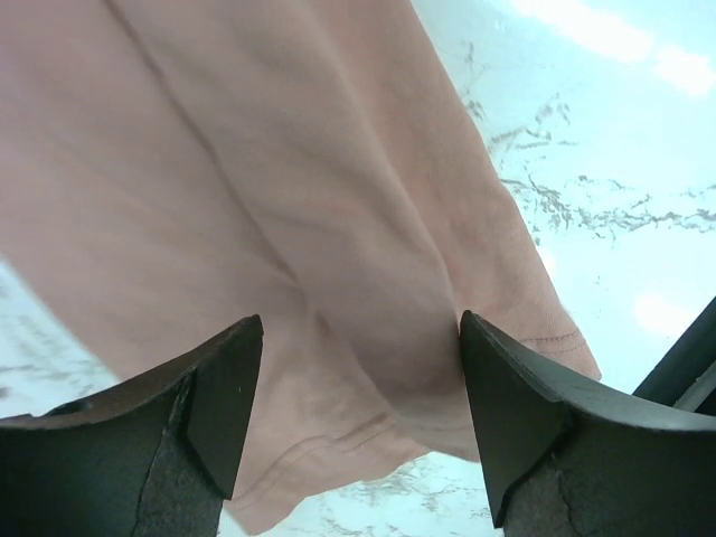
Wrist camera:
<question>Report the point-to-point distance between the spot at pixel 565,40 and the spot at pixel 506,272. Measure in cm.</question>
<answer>8.2</answer>
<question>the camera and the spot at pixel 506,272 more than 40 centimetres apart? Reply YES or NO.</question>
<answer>NO</answer>
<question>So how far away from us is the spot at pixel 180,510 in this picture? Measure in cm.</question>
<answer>8.4</answer>
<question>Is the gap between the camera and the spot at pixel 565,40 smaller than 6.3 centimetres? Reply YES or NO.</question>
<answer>NO</answer>
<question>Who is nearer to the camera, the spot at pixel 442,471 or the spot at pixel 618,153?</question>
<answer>spot at pixel 618,153</answer>
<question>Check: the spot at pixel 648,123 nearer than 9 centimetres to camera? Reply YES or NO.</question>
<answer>NO</answer>
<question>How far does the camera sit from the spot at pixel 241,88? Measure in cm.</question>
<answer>13.8</answer>
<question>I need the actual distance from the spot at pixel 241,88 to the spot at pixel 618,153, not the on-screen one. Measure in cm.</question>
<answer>13.3</answer>
